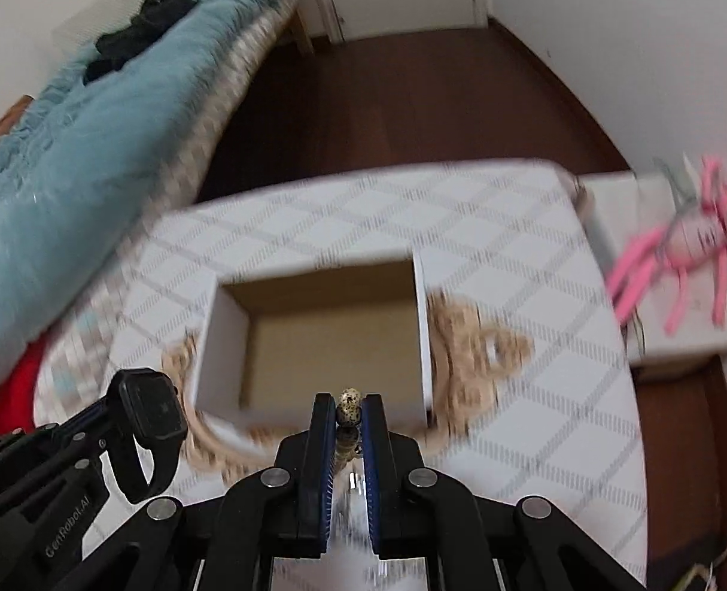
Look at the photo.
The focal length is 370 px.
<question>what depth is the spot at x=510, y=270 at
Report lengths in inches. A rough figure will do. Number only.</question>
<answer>14</answer>
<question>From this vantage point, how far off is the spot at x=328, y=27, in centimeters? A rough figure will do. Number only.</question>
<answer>170</answer>
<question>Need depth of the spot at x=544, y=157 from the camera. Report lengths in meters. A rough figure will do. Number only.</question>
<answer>1.05</answer>
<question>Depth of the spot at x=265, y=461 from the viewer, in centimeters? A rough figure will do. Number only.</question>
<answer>29</answer>
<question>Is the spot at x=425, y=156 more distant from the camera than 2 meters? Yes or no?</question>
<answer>No</answer>
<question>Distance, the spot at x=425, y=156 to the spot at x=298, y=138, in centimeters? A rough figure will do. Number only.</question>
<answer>50</answer>
